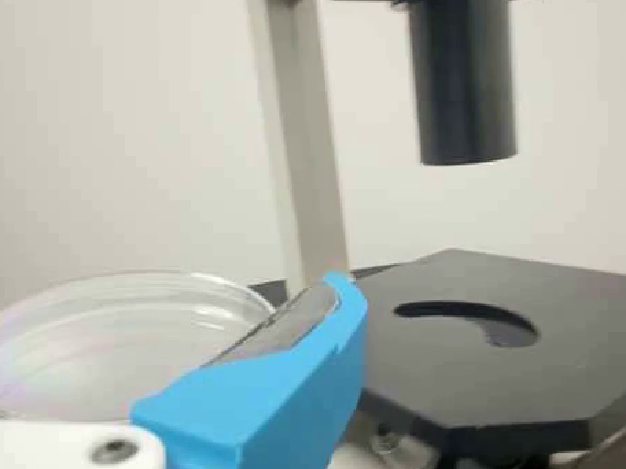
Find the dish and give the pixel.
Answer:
(102, 343)

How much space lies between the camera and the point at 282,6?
0.362 metres

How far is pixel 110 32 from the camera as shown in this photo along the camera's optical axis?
86.3cm

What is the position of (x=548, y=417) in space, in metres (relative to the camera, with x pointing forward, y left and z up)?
(0.198, -0.078, -0.061)

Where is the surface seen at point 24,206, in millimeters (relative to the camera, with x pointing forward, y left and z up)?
(993, 469, 46)

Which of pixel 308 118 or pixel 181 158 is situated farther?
pixel 181 158

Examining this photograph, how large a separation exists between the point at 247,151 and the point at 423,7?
65.0 centimetres

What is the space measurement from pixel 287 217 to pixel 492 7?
180 millimetres

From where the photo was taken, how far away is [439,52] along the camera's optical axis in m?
0.251

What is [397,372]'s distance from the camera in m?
0.242

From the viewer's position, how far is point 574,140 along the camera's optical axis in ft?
1.534

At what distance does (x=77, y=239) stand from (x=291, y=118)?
0.728m

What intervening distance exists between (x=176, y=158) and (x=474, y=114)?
0.721 m

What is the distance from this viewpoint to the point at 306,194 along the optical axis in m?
0.378

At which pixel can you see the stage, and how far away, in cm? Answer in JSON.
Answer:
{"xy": [581, 343], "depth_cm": 24.5}

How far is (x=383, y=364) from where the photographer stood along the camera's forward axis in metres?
0.251

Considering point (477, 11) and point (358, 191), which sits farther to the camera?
point (358, 191)

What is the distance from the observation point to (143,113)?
0.900m

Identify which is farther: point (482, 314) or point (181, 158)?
point (181, 158)
